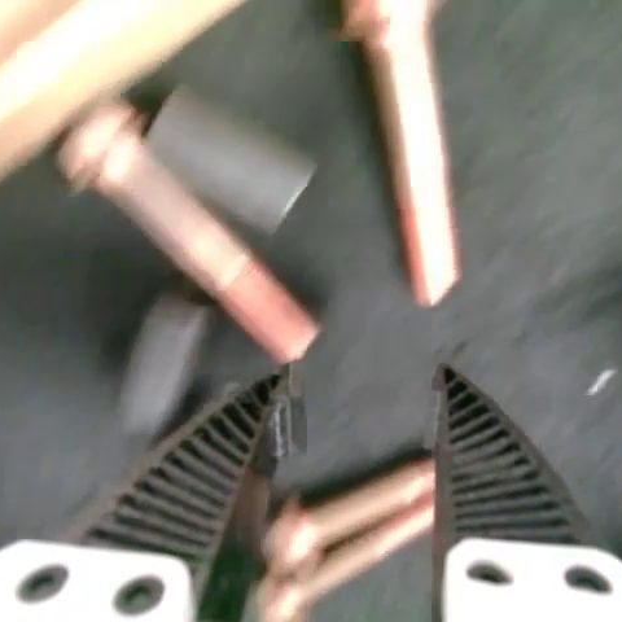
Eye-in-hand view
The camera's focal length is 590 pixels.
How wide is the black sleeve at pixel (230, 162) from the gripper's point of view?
1.9 cm.
